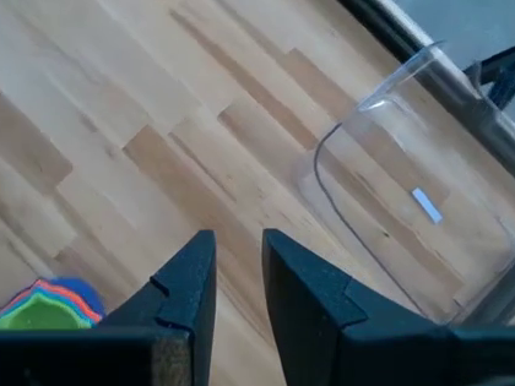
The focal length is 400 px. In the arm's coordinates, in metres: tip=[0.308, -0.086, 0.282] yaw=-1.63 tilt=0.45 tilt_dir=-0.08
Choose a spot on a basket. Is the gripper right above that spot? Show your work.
Basket: pixel (418, 221)
Spot straight below the gripper: (212, 222)
Gap right in the picture ≈ 0.217 m
Gap up in the picture ≈ 0.001 m
Picture right, in the arm's axes = (cos(yaw), sin(yaw)) = (cos(-1.63), sin(-1.63)) = (-0.059, -0.998)
Picture up, in the arm's axes = (-sin(yaw), cos(yaw)) = (0.998, -0.059)
Move = gap right × picture right + gap up × picture up = 0.217 × (-0.059, -0.998) + 0.001 × (0.998, -0.059) = (-0.012, -0.217) m
New position = tip + move = (0.308, -0.086) + (-0.012, -0.217) = (0.296, -0.303) m
Length of the move = √((-0.012)² + (-0.217)²) = 0.217 m
Lined up (within 0.02 m)? 0.217 ≥ 0.02, so no
